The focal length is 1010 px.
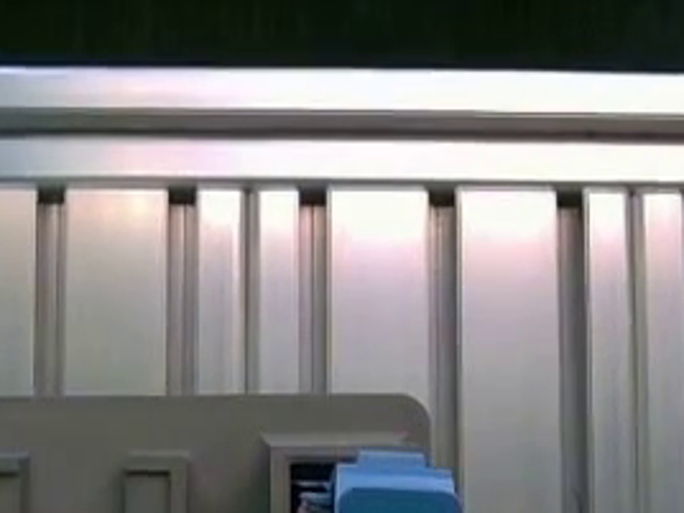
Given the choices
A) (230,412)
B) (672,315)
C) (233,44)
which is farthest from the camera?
(233,44)

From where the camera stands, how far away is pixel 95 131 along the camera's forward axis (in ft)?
1.024

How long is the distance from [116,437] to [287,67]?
36.45 inches

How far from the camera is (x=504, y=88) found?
1.044ft

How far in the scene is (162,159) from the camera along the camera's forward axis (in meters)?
0.308

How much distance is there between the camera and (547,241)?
31.5cm

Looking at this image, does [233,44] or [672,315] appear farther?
[233,44]

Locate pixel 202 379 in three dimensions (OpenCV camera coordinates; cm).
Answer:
(-4.2, 3.7, 29.9)

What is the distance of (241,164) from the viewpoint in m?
0.309

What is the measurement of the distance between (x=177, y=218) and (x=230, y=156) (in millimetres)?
25

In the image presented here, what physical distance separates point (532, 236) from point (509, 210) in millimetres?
11

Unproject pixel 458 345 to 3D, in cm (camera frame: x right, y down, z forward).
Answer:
(3.5, 2.8, 30.7)

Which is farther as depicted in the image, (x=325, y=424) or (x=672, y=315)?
(x=672, y=315)

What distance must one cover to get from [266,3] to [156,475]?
3.174 feet

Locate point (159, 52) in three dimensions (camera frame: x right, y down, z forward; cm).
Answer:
(-20.7, -22.8, 116.8)

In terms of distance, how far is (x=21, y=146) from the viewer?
1.003 ft

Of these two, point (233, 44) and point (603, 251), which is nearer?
point (603, 251)

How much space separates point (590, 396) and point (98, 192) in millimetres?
162

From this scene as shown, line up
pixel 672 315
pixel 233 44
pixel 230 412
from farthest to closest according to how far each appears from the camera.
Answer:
1. pixel 233 44
2. pixel 672 315
3. pixel 230 412

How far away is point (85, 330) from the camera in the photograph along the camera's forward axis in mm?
299

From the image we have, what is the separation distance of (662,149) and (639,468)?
0.324ft

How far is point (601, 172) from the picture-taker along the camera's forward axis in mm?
318

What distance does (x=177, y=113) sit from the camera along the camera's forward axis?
12.20 inches
